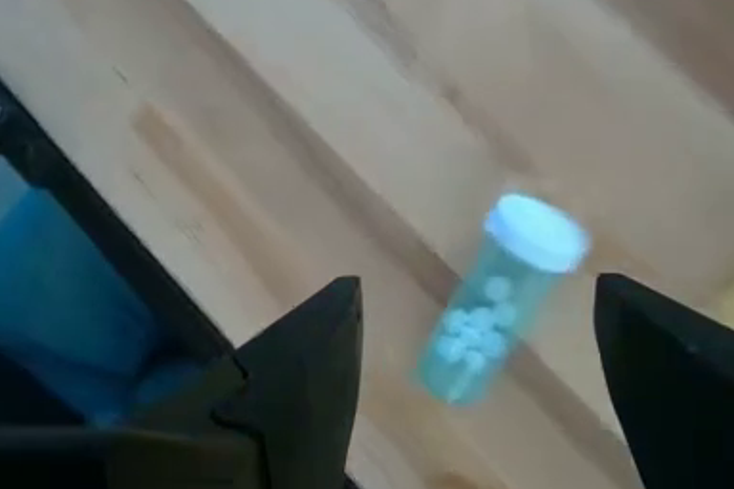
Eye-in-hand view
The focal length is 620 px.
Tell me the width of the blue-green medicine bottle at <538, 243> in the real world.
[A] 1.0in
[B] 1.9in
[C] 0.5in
A
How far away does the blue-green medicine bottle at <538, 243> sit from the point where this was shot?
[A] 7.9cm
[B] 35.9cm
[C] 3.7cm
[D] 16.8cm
D
